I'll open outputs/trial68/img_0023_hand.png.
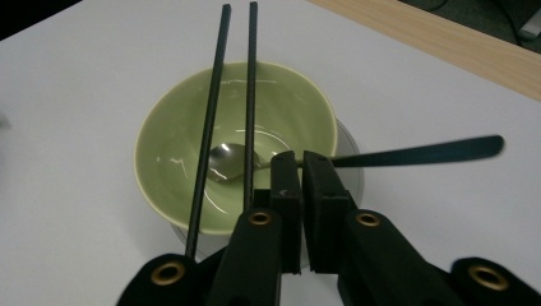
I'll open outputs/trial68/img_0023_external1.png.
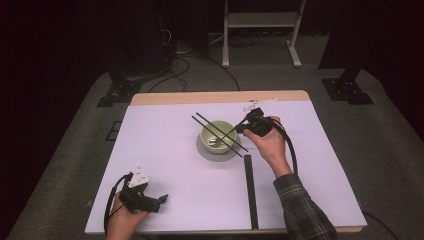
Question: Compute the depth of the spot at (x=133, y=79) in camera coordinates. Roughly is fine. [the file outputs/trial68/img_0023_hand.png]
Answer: about 298 mm

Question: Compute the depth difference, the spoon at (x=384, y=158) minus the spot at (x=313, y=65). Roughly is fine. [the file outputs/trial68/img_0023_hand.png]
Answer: about -164 mm

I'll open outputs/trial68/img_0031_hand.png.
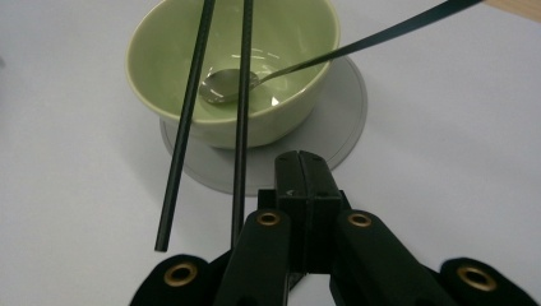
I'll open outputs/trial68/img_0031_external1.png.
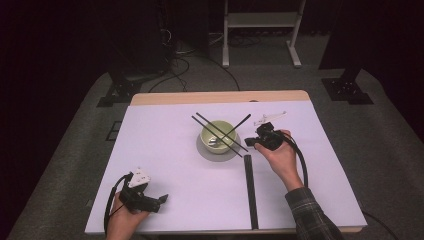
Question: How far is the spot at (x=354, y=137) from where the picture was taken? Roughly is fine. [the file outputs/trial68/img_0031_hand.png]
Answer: about 194 mm

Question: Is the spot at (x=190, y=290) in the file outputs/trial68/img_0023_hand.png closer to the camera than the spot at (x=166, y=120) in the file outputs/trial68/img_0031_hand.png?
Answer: yes

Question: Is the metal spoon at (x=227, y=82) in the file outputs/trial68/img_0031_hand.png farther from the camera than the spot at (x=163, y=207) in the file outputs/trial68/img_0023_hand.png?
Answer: yes

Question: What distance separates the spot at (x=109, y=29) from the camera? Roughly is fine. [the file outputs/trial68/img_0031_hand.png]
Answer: about 282 mm

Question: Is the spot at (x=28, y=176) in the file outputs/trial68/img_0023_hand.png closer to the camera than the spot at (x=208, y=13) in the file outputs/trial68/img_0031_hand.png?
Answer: no

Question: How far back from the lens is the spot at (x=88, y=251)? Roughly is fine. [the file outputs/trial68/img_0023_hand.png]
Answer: about 208 mm

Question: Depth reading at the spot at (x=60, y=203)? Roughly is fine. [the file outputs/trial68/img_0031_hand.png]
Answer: about 196 mm

